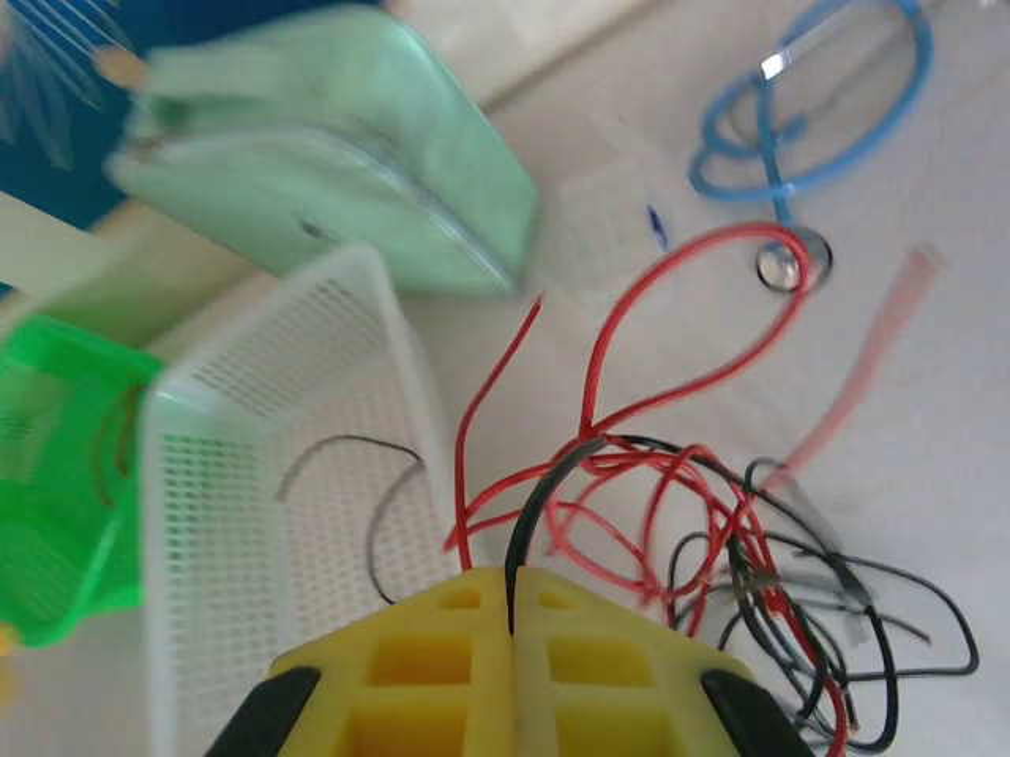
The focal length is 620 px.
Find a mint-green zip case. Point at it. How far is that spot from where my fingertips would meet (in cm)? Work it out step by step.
Where the fingertips would meet: pixel (510, 600), depth ~ 9.4 cm
Mint-green zip case: pixel (292, 137), depth ~ 33.7 cm
Forward = object depth - fingertip depth = 33.7 - 9.4 = 24.3 cm
Right of the fingertips ~ -11.6 cm
Down from the fingertips ~ -16.5 cm
Distance = sqrt(forward**2 + right**2 + down**2) = sqrt(24.3**2 + (-11.6)**2 + (-16.5)**2) = 31.6 cm
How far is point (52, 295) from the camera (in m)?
0.703
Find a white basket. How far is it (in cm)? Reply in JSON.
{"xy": [254, 574], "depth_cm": 50.8}
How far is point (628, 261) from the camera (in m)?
0.455
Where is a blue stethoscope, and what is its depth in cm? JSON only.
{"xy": [777, 267], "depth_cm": 40.8}
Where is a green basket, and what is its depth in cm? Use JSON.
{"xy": [71, 385], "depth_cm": 77.7}
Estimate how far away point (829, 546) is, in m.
0.348
